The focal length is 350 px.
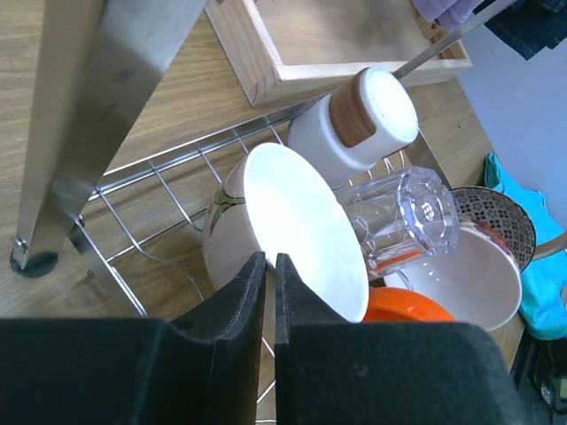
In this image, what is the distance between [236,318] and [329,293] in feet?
0.469

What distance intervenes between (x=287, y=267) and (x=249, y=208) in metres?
0.046

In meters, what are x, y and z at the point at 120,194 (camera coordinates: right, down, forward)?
(-0.121, -0.016, 0.253)

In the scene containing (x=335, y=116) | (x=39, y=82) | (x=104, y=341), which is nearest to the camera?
(x=104, y=341)

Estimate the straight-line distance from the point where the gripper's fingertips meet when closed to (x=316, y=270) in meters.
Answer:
0.086

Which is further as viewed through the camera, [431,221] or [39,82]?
[431,221]

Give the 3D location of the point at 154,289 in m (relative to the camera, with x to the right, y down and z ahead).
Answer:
(-0.094, 0.052, 0.247)

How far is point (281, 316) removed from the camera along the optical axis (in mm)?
83

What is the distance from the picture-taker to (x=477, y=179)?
2.182 ft

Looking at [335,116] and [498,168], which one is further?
[498,168]

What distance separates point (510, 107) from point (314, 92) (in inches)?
23.52

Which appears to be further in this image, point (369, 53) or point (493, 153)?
point (493, 153)

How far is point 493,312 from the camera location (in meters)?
0.304

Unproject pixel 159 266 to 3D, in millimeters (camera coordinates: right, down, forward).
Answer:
(-93, 37, 255)

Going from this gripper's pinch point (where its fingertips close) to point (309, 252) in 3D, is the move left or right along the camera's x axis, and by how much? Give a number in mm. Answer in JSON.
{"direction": "right", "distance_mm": 22}

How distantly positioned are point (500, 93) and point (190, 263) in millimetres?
800

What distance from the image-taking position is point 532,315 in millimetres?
583

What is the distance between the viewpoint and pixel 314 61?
0.444 m

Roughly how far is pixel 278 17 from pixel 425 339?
1.546 feet

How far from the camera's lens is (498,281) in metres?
0.291

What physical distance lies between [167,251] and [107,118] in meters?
0.201

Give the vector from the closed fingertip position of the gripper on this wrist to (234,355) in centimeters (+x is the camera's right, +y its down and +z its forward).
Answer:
(-0.5, 1.1, -7.5)

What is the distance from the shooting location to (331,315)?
8.3 cm

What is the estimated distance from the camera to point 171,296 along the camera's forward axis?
253 mm

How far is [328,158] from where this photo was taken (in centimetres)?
27.7

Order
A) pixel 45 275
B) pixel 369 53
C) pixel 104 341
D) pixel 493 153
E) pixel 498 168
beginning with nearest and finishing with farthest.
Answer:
pixel 104 341, pixel 45 275, pixel 369 53, pixel 498 168, pixel 493 153

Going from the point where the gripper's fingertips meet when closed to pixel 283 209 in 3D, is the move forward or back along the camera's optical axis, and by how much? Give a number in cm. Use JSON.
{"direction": "forward", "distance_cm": 8.3}
